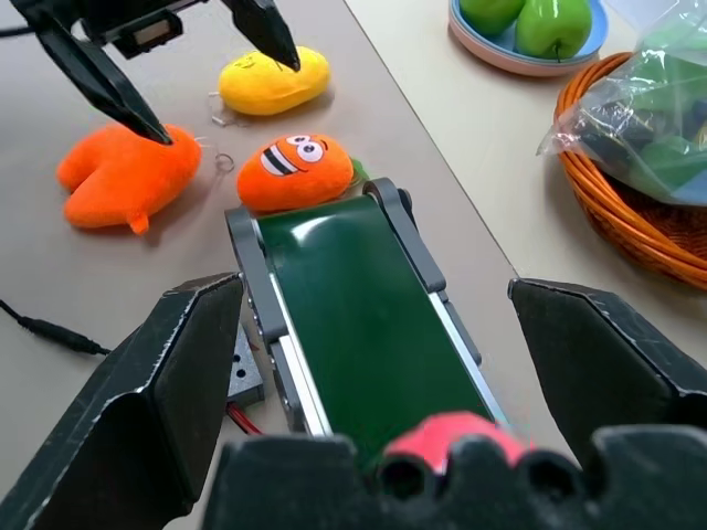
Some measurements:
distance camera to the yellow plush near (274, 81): 39 cm
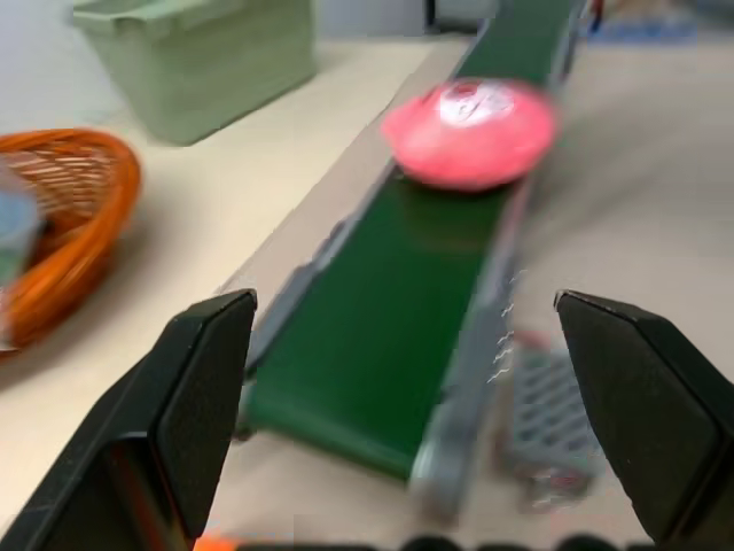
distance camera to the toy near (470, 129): 26 cm
